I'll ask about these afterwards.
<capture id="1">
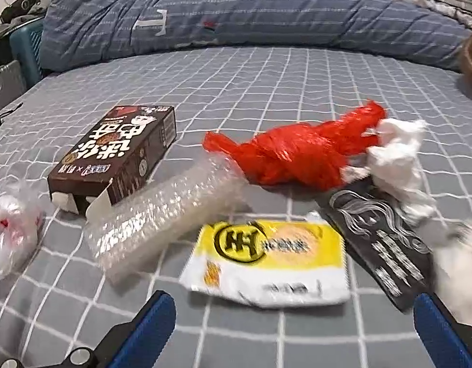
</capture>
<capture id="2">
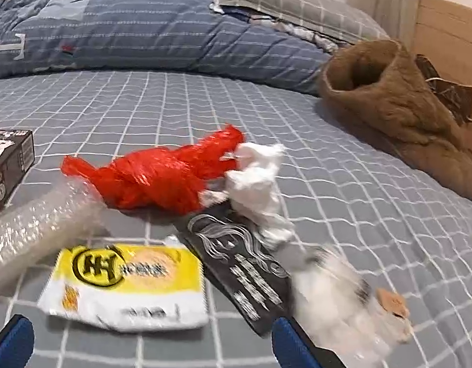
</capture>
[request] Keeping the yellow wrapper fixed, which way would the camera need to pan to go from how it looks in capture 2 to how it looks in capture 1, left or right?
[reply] Left.
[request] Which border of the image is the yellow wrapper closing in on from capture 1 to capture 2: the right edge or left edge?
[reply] Left edge.
